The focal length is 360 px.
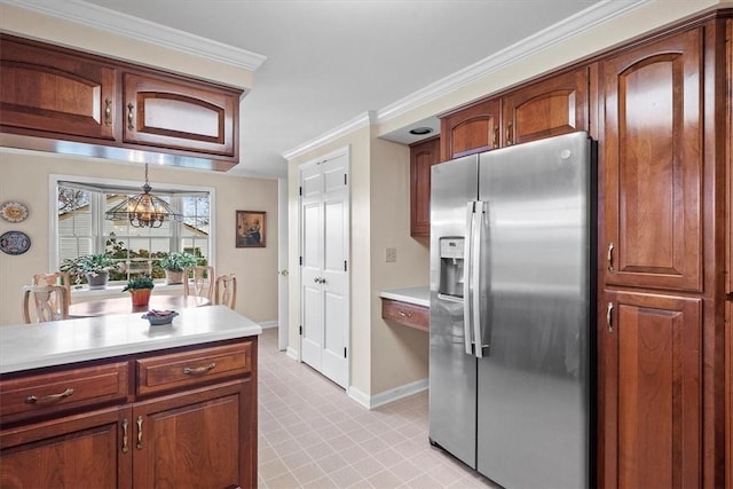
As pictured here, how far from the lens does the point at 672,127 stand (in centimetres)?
144

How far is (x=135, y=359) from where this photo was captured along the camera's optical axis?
1.50m

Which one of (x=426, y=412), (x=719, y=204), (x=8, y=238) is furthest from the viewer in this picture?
(x=8, y=238)

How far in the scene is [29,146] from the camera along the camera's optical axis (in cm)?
182

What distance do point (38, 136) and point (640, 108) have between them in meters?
2.64

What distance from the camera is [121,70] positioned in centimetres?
179

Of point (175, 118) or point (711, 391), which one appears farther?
point (175, 118)

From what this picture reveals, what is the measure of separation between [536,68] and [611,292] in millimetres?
1193

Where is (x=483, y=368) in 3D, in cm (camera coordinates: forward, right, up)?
(201, 65, -69)

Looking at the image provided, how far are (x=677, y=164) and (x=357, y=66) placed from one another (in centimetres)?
166

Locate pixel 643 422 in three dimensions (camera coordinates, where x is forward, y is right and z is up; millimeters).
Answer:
(1510, 1153, -740)

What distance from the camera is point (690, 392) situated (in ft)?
4.54

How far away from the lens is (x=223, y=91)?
81.8 inches

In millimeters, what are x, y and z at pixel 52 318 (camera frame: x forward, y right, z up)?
(3039, -2638, -625)

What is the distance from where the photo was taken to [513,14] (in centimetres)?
165

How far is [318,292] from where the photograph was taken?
375 cm

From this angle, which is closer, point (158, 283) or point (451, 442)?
point (451, 442)

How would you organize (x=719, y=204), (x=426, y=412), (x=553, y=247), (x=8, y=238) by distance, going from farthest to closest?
(x=8, y=238) → (x=426, y=412) → (x=553, y=247) → (x=719, y=204)

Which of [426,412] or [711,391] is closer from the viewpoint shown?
[711,391]

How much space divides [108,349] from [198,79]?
1.44 metres

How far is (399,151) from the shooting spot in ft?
10.7

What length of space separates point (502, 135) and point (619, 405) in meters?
1.46

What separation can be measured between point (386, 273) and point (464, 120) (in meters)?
1.42
